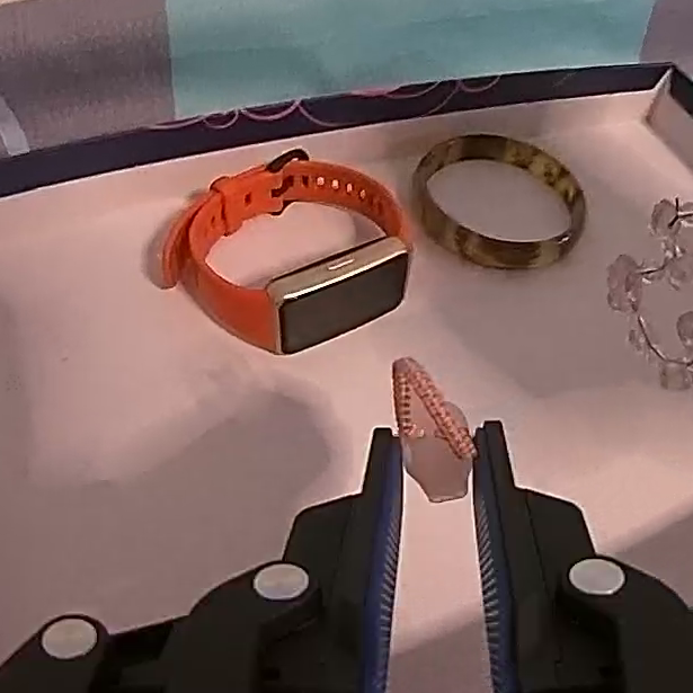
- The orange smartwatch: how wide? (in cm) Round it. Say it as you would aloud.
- Seven centimetres
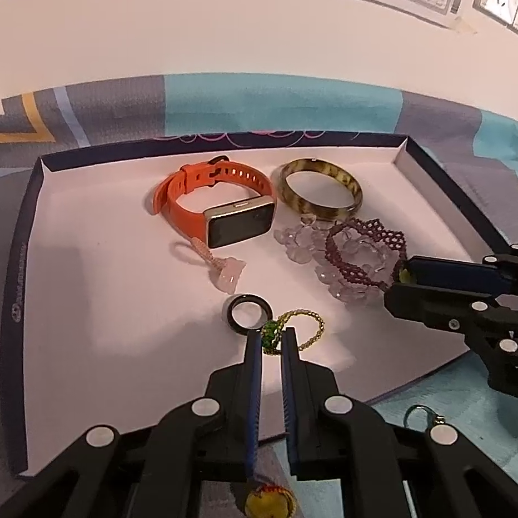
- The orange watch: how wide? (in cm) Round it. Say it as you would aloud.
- Seven centimetres
